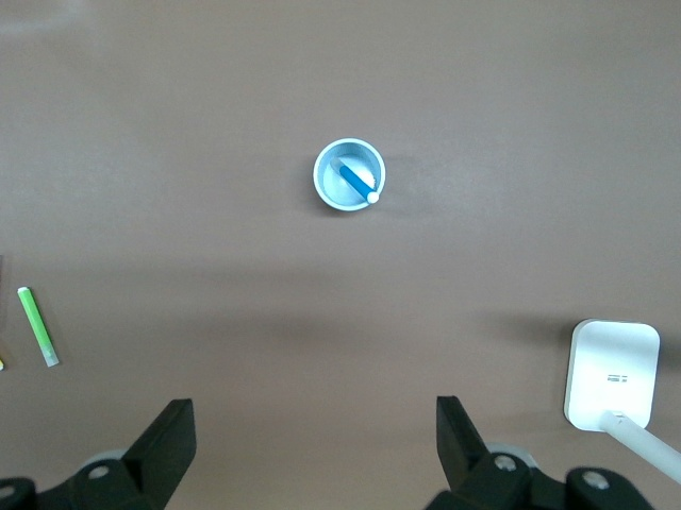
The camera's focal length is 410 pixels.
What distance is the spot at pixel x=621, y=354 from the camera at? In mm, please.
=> 601 mm
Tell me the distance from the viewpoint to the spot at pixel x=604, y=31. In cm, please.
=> 57.2 cm
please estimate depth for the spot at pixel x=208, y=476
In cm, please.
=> 66.4 cm
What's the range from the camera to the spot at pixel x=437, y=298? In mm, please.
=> 619 mm
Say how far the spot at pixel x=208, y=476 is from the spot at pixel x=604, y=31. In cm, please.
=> 89.9 cm
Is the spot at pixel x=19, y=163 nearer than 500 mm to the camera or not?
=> no
